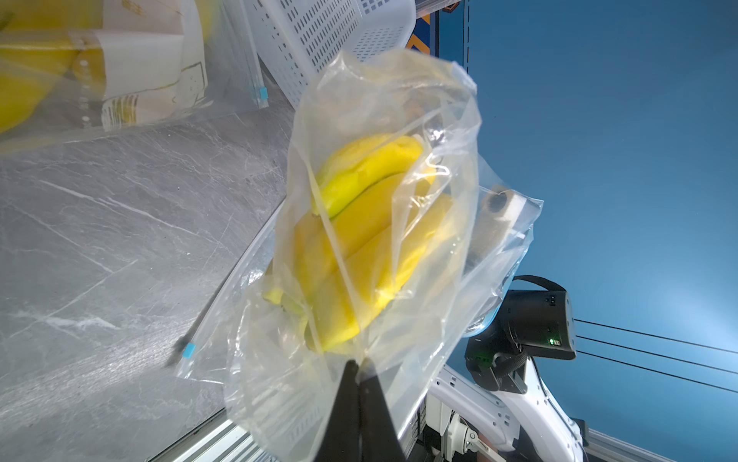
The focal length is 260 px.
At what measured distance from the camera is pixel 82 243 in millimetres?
229

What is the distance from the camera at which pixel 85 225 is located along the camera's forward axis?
230mm

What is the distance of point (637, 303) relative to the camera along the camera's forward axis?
0.552m

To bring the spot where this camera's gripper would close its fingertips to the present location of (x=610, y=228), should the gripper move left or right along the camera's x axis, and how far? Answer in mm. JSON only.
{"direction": "right", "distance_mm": 539}

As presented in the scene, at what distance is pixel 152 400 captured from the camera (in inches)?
10.98

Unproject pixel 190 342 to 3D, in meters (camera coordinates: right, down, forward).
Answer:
(-0.202, 0.128, 0.306)

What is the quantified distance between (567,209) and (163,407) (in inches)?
31.20

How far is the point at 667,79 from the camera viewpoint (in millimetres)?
483

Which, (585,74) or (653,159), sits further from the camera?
(585,74)

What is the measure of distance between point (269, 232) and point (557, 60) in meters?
0.694

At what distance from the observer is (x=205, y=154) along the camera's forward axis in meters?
0.307

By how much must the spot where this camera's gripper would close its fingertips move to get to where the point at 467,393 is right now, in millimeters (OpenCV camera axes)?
(179, 213, 341)

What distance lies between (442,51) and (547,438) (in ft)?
2.629

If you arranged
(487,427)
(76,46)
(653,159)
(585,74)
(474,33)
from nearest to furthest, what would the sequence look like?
(76,46) → (487,427) → (653,159) → (585,74) → (474,33)

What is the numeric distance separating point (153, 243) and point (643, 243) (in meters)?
0.844

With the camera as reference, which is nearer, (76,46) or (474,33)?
(76,46)

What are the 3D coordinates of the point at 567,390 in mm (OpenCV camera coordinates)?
(515, 383, 645)

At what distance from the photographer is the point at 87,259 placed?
9.14 inches

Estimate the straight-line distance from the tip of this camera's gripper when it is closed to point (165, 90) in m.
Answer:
0.208

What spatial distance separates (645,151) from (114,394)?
897 mm

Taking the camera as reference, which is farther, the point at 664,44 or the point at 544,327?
the point at 664,44

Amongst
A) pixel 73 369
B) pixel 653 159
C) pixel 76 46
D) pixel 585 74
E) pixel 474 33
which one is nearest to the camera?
pixel 76 46

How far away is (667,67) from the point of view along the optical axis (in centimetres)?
48.1

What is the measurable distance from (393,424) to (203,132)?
13.45 inches

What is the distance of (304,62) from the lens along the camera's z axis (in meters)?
0.287

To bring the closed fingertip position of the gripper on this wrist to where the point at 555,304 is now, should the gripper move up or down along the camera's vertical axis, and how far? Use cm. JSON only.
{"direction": "down", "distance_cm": 2.4}

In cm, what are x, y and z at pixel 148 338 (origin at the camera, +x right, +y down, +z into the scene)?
(-22.4, 11.1, 27.2)
